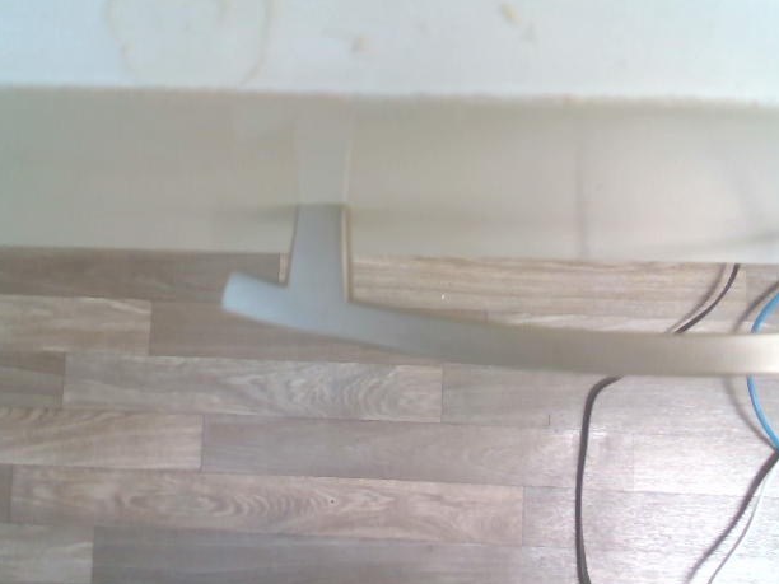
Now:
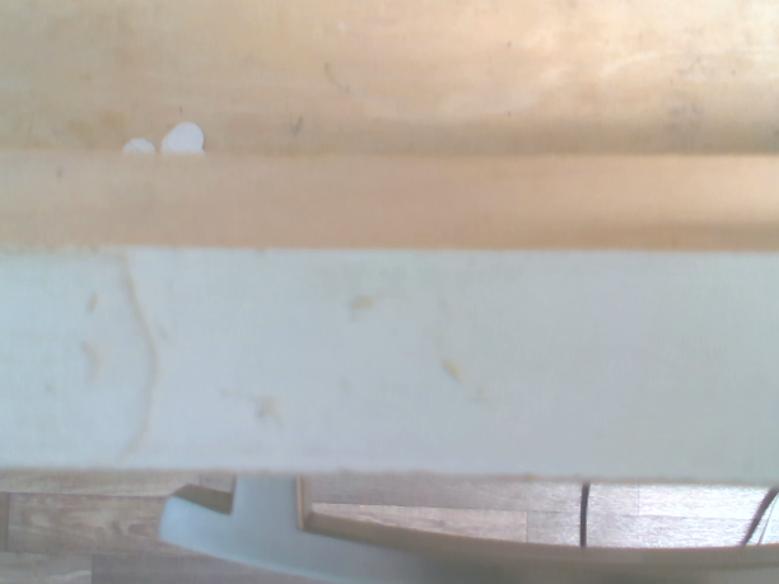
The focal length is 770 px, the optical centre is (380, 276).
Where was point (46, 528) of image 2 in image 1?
[49, 500]
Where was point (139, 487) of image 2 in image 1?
[141, 460]
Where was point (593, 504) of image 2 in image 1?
[589, 477]
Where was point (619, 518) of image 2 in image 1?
[613, 493]
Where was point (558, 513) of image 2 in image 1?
[553, 488]
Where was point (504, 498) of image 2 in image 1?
[501, 473]
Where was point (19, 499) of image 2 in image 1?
[23, 471]
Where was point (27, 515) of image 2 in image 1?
[30, 487]
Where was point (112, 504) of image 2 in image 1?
[115, 476]
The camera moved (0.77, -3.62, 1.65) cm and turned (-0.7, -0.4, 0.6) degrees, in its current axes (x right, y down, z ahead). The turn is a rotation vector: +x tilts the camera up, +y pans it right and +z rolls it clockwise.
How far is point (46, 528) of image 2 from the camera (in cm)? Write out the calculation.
Same point in image 1: (49, 500)
Lens distortion: small
Corrected for the turn = (49, 500) rotated by (0.7, 0.4, -0.6) degrees = (59, 493)
Parallax in y = 493 − 528 = -35 px
Pixels from centre = 493 − 276 = 217 px
Depth = (focal length × move down − pixels from centre × move ahead) ÷ parallax = (770 × (-3.62) − 217 × 1.65) ÷ (-35) = (-2787.4 − 358.05) ÷ (-35) = -3145.45 ÷ (-35) = 89.9 cm
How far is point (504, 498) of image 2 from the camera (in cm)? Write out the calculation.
Same point in image 1: (501, 473)
Lens distortion: small
Corrected for the turn = (501, 473) rotated by (0.7, 0.4, -0.6) degrees = (508, 462)
Parallax in y = 462 − 498 = -36 px
Pixels from centre = 462 − 276 = 186 px
Depth = (focal length × move down − pixels from centre × move ahead) ÷ parallax = (770 × (-3.62) − 186 × 1.65) ÷ (-36) = (-2787.4 − 306.9) ÷ (-36) = -3094.3 ÷ (-36) = 86.0 cm
